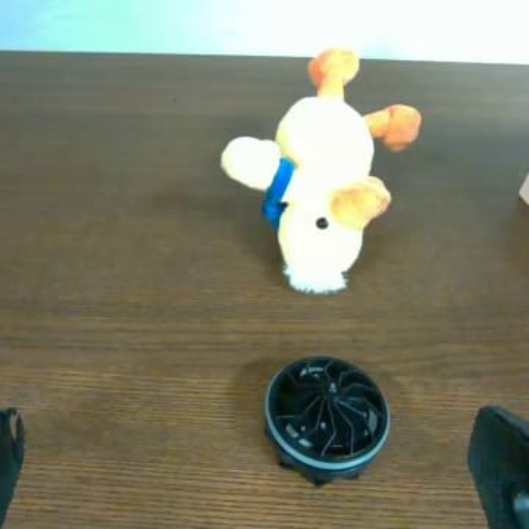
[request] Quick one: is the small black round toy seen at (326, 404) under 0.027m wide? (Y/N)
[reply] N
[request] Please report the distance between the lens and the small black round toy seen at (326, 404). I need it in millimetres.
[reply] It's about 197mm away.
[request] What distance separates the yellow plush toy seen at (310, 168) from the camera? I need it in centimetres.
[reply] That's 27.5cm.
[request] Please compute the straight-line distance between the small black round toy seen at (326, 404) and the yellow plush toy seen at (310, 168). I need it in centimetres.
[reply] It comes to 13.8cm.
